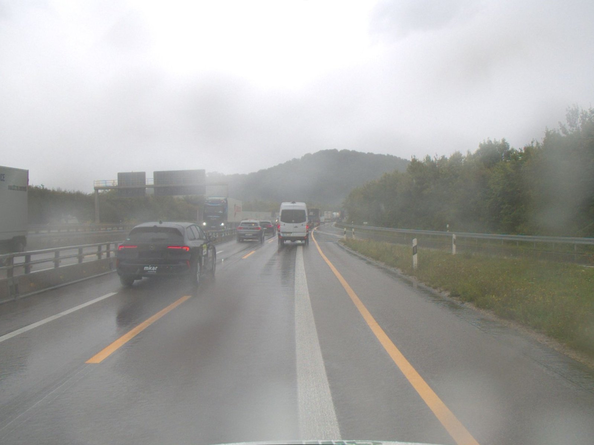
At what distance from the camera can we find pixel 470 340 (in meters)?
7.68

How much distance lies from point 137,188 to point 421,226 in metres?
55.1

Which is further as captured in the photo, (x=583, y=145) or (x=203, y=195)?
(x=583, y=145)

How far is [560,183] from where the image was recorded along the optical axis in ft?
128

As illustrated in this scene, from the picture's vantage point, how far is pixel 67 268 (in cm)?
1372

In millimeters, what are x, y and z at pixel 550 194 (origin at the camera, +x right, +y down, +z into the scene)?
(17512, -1871, 41310)

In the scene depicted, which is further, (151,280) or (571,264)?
(571,264)

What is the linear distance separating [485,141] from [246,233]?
37284 mm

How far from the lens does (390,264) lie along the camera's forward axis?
2148cm

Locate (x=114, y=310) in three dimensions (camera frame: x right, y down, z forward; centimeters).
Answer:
(-380, 174, 1252)

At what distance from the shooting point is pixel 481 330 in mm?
8512

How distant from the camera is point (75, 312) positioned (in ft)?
32.5

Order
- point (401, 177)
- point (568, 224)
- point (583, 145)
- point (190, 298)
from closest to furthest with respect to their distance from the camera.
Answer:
point (190, 298), point (583, 145), point (568, 224), point (401, 177)

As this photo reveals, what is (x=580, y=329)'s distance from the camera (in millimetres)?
7761

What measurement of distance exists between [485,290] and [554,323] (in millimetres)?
3275

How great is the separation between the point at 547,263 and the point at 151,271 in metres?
13.1

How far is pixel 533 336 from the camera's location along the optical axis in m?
8.23

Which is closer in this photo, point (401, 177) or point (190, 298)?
point (190, 298)

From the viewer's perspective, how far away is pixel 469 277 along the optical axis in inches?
555

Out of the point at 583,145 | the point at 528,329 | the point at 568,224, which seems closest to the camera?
the point at 528,329

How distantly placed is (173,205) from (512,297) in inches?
274

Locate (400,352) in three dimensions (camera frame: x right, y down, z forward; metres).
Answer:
(1.23, 1.47, 7.12)

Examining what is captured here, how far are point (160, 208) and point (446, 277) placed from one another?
716cm
